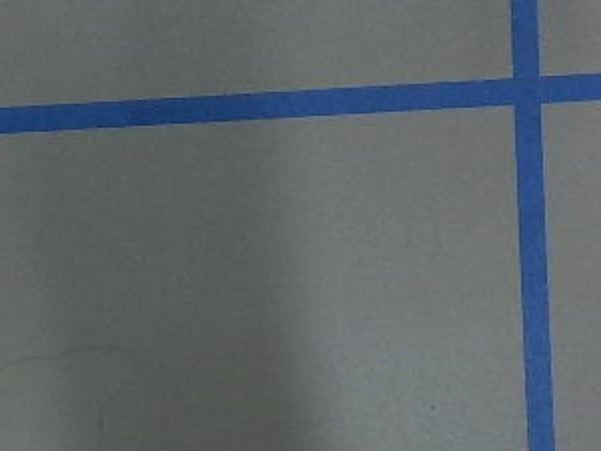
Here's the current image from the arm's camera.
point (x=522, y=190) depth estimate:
0.344 m
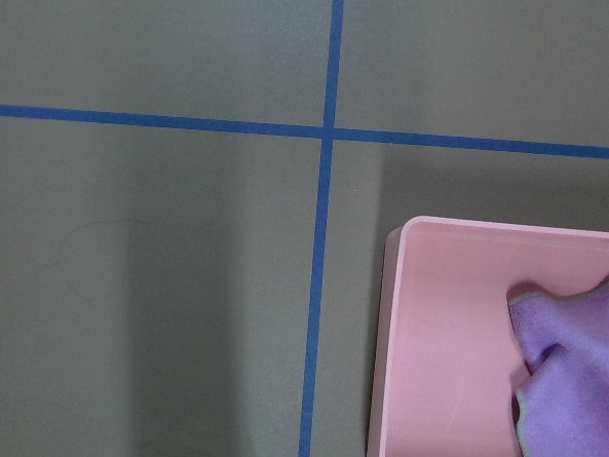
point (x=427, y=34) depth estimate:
0.419 m
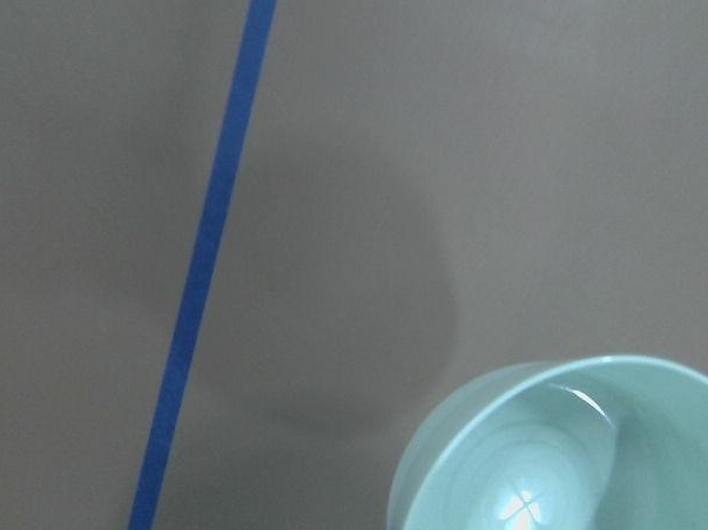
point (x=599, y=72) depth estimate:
0.252 m
